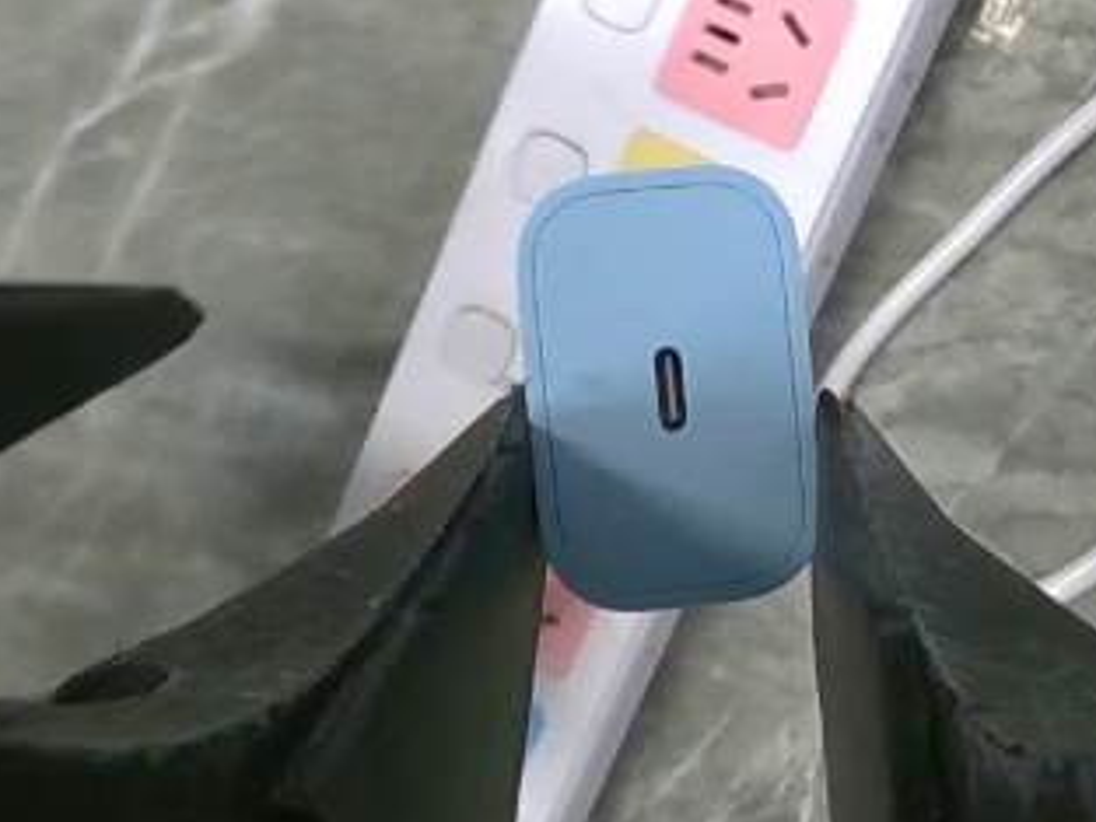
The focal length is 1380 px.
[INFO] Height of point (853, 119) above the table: 1.2 in.
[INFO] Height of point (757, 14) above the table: 1.2 in.
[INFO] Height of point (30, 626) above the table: 0.0 in.
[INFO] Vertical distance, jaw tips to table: 6.4 in.
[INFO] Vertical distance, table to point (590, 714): 1.2 in.
